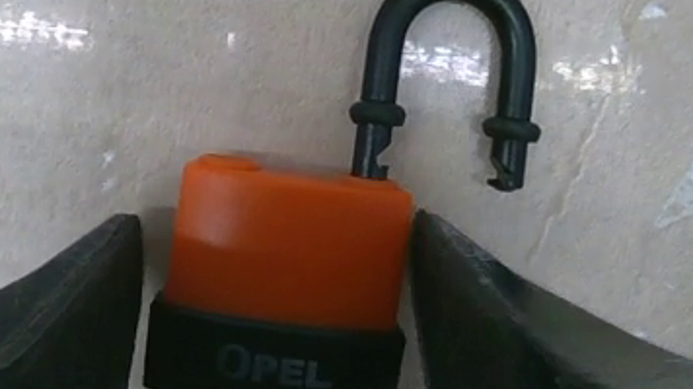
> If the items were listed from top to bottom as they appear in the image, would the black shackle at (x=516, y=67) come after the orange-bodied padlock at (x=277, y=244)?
No.
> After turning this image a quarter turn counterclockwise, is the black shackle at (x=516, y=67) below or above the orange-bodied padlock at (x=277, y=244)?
Above.
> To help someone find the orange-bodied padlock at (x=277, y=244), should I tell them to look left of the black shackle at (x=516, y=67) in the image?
Yes.
